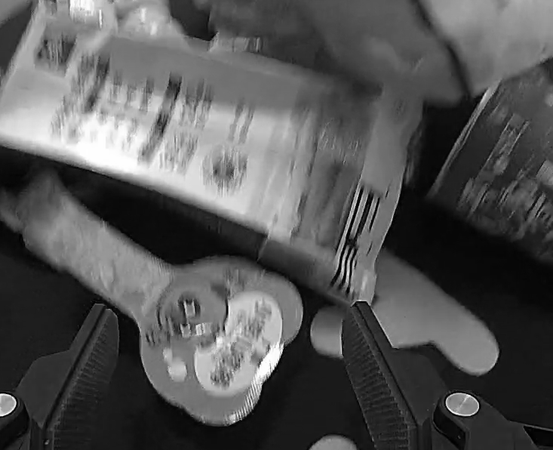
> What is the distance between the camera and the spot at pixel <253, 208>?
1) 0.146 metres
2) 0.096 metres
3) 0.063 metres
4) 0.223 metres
1) 0.146 metres
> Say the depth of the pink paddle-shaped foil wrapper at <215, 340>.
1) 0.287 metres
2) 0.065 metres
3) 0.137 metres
3) 0.137 metres
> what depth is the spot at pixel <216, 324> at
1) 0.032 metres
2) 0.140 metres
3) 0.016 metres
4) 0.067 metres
2) 0.140 metres
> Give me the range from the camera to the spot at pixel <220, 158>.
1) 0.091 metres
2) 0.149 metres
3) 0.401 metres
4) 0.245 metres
2) 0.149 metres
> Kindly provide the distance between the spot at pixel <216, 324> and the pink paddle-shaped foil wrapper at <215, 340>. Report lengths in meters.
0.005 metres.
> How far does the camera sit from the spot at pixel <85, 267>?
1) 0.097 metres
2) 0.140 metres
2) 0.140 metres
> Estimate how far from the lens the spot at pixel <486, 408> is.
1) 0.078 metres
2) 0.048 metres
1) 0.078 metres
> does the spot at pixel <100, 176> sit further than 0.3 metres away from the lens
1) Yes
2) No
2) No
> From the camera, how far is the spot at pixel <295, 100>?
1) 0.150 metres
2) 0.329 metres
1) 0.150 metres
